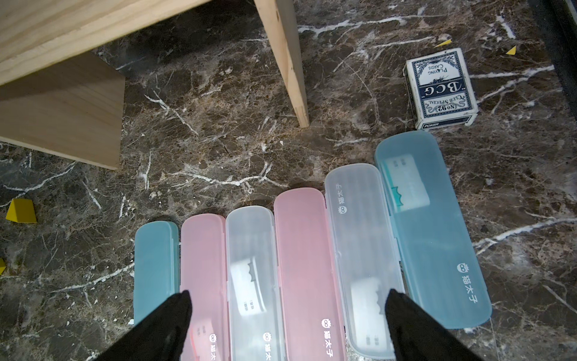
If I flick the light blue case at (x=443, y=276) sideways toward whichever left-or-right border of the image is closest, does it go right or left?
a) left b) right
b
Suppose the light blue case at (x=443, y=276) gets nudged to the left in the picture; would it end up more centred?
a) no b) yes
b
